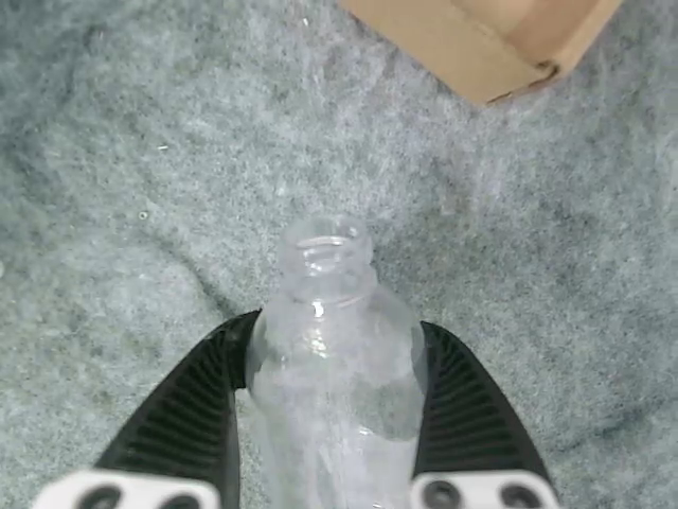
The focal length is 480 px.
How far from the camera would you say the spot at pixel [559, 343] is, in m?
0.180 m.
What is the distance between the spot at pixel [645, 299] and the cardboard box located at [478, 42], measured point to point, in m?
0.121 m.
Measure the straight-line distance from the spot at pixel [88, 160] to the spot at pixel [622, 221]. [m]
0.186 m.
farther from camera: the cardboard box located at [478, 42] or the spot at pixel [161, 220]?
The spot at pixel [161, 220].
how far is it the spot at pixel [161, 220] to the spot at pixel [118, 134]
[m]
0.031 m.
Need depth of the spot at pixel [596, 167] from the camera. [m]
0.169 m.
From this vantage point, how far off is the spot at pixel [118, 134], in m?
0.159 m.
